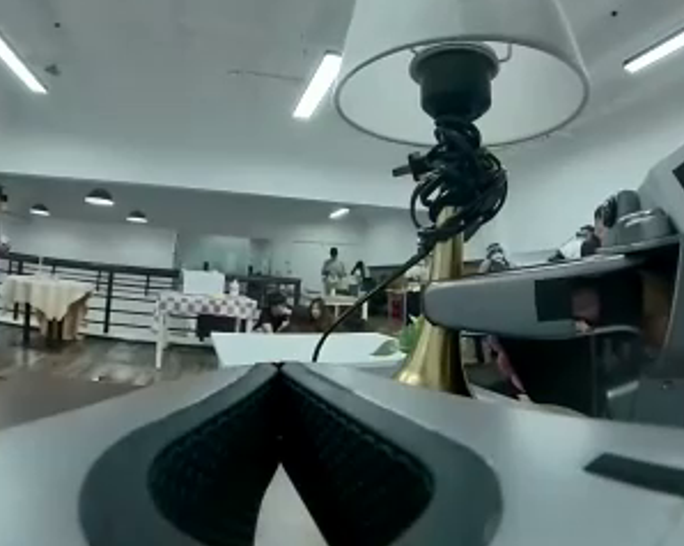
[request] Let me know the depth of the point at (35,349).
[reply] 2.86 meters
[request] Distance of the point at (561,320) from the lens?
[reply] 0.17 meters
[request] What's the distance from my viewpoint to the point at (150,1)?
[reply] 2.50 meters
[request] When you look at this photo, can you tell me which of the two, the point at (111,175) or the point at (391,198), is positioned farther away from the camera that took it?
[reply] The point at (391,198)
[request] Less than 6 meters between the lens and the point at (223,79)?
[reply] Yes
[request] Distance between the point at (561,320) and the point at (150,1) please
[reply] 4.17 meters
